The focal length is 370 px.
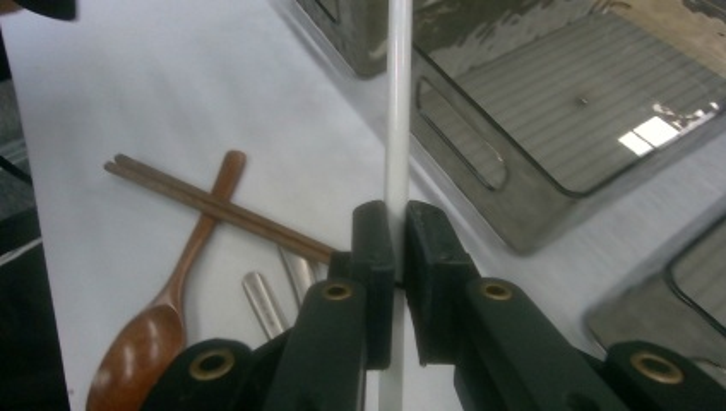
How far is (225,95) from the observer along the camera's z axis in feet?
1.027

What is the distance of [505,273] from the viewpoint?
0.744 ft

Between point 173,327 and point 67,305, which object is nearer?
point 173,327

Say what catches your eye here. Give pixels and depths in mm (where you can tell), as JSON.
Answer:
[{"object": "white chopstick", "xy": [398, 129]}, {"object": "wooden spoon", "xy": [172, 315], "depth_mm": 213}]

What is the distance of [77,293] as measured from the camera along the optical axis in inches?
9.24

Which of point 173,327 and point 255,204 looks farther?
point 255,204

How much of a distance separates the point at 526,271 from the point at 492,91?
148 millimetres

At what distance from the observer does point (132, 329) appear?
0.207 meters

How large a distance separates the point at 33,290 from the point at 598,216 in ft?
1.381

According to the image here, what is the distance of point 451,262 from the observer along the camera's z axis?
2.92 inches

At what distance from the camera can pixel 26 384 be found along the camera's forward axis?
10.02 inches

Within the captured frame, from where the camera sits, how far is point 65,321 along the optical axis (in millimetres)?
226

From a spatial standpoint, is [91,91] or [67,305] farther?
[91,91]

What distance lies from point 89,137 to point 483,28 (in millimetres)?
321

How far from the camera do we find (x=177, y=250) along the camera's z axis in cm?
24.5

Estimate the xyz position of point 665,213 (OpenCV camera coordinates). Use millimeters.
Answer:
(198, 4, 240)

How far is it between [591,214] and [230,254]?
0.756 ft

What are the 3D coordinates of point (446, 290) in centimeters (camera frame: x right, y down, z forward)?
(1.7, 1.7, 7.5)
